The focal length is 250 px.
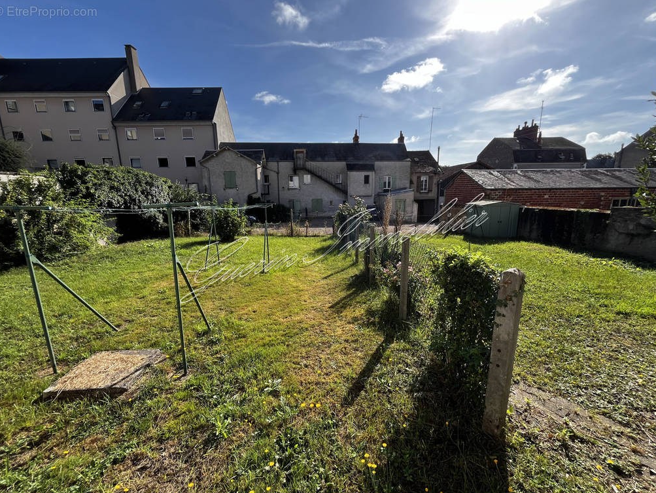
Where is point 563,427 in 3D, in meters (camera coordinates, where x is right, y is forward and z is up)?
(2.28, 2.38, -1.74)

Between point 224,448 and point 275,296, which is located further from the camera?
point 275,296

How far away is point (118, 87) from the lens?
24535mm

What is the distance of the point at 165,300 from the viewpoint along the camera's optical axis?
5.55 meters

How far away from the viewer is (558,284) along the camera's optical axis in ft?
19.7

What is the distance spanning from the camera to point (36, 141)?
2401 centimetres

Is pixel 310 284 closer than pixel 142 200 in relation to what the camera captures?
Yes

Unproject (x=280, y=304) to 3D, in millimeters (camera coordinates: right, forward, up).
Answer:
(-980, 5364, -1232)

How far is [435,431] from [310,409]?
1.26m

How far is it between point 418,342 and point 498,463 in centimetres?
183

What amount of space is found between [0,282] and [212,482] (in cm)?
880

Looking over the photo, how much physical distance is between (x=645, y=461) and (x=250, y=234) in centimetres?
1383

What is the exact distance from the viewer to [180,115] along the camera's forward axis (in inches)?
979

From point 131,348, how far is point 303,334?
2559 mm

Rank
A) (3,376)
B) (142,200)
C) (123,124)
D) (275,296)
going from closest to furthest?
1. (3,376)
2. (275,296)
3. (142,200)
4. (123,124)

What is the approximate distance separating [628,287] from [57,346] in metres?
11.0

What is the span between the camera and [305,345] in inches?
153

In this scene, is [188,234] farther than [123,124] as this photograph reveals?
No

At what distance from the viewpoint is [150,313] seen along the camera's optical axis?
4942 mm

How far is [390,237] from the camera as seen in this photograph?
20.7 feet

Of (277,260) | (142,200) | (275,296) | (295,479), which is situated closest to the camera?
(295,479)

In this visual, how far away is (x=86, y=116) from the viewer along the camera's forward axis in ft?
78.4

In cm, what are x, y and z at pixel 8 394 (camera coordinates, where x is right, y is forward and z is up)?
(-361, 292, -168)
